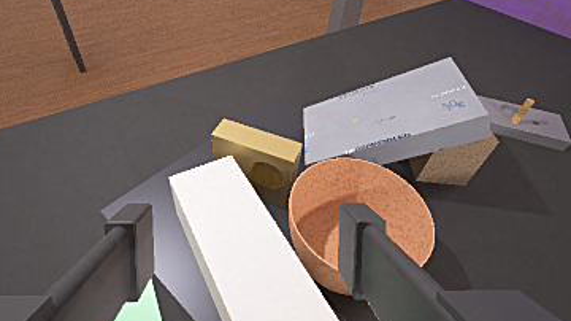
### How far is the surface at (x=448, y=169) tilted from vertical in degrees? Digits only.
0

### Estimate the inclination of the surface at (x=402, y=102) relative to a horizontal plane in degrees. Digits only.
31

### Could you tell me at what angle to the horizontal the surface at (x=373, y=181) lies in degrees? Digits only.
81

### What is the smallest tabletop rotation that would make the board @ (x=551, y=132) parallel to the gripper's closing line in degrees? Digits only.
24

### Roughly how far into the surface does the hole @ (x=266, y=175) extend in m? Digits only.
0.025

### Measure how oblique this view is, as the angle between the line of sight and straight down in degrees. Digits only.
43

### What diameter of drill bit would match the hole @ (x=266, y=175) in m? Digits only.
0.040

